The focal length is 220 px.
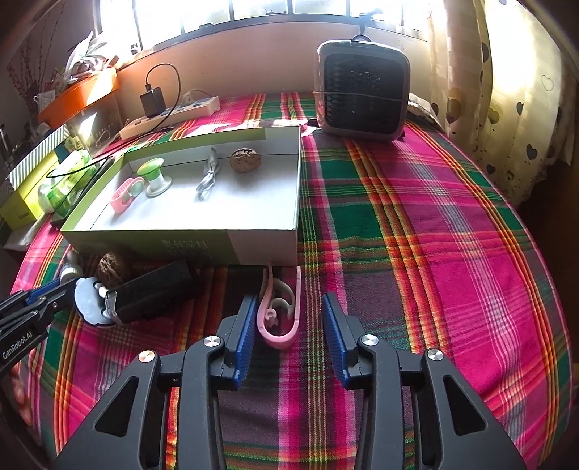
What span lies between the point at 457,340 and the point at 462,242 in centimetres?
8.9

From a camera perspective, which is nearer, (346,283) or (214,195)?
(346,283)

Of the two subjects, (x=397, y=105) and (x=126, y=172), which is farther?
(x=126, y=172)

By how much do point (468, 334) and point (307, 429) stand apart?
0.115m

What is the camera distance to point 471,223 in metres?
0.160

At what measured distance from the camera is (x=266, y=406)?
0.299ft

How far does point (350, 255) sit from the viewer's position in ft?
0.478

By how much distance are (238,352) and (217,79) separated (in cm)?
60.3

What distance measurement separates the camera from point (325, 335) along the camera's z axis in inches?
4.53

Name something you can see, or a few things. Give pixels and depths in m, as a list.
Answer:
- pink clip (280, 315): 0.125 m
- green-walled open box (181, 246): 0.133 m
- small fan (362, 90): 0.202 m

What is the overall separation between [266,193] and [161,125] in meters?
0.375

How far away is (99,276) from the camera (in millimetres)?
117

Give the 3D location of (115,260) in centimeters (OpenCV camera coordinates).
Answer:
(-12.2, 1.3, 12.3)

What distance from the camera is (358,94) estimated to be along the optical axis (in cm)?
20.6

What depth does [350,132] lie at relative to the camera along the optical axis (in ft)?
0.810

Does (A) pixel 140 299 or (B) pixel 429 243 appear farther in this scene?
(B) pixel 429 243

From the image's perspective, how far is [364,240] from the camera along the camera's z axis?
0.155 m

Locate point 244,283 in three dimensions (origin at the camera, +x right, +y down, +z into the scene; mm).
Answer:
(-28, 26, 139)
